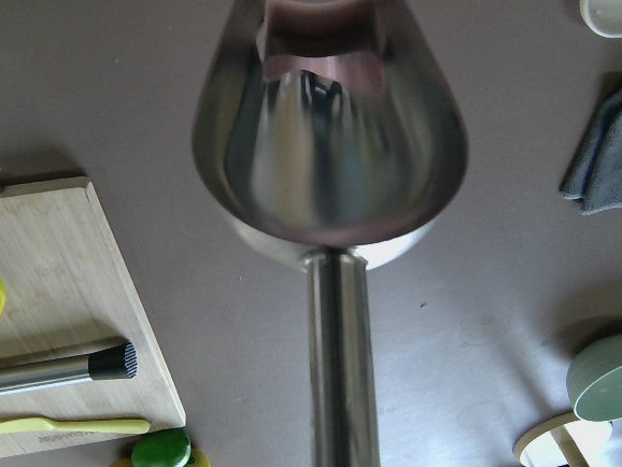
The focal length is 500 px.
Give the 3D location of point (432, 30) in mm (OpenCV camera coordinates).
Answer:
(82, -137, 336)

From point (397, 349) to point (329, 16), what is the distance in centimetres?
44.6

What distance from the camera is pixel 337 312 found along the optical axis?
11.9cm

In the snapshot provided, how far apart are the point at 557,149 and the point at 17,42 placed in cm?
40.5

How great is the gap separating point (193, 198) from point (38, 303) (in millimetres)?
160

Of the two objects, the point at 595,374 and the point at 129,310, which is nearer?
the point at 129,310

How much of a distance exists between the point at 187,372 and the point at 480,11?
42.8cm

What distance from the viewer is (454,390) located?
63.1 centimetres

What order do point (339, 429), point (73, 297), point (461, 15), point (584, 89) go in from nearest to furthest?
point (339, 429)
point (461, 15)
point (584, 89)
point (73, 297)

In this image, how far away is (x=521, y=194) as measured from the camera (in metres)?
0.44

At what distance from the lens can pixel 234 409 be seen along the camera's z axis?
0.58m

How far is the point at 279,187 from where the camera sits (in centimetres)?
14.1

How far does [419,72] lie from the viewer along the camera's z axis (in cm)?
18.2

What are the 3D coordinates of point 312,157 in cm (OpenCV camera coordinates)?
(0.0, -2.2, 14.3)

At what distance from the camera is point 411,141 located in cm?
15.1

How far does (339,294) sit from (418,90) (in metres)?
0.08

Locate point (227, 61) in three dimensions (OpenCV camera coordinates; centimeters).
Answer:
(-2.8, -5.8, 16.7)

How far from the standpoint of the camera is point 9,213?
351 millimetres

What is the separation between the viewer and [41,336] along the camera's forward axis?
432 millimetres

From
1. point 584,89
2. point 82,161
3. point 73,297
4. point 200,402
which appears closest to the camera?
point 82,161

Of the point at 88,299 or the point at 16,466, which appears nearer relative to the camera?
the point at 88,299

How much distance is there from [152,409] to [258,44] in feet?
1.53

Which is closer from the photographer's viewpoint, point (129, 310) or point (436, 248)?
point (129, 310)
